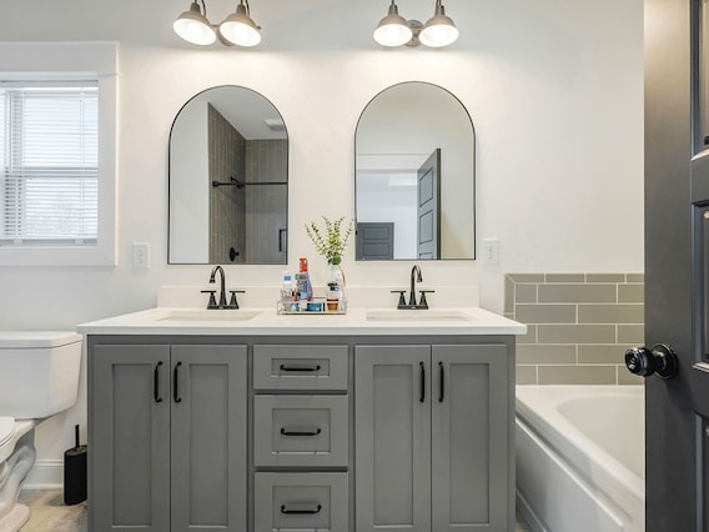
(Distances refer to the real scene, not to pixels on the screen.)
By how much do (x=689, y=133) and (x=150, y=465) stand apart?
1837mm

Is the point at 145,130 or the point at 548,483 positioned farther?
the point at 145,130

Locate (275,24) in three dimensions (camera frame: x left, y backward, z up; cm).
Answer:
(39, -202, 120)

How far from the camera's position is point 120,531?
1.46m

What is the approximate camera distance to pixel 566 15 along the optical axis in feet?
6.45

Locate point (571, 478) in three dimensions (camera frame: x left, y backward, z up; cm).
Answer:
(-72, -132, -71)

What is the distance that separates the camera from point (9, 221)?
2.10m

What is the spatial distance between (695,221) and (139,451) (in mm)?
1766

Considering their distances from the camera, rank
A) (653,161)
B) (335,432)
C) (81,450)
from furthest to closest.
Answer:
1. (81,450)
2. (335,432)
3. (653,161)

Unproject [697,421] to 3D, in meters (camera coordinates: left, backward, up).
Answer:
(-0.67, -0.76, -0.30)

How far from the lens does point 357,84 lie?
2005 mm

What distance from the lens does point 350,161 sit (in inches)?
79.1

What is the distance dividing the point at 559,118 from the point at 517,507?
183 cm

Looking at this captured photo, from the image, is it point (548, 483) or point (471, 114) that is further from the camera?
point (471, 114)

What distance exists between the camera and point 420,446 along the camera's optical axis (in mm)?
1413

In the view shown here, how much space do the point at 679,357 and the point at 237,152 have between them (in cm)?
192

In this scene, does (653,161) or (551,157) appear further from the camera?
(551,157)

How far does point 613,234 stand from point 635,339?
519 millimetres

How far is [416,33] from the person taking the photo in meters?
1.91

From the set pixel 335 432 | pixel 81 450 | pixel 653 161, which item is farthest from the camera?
pixel 81 450

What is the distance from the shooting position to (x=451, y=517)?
141 centimetres

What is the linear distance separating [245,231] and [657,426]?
176 cm

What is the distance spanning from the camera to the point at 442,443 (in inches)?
55.5
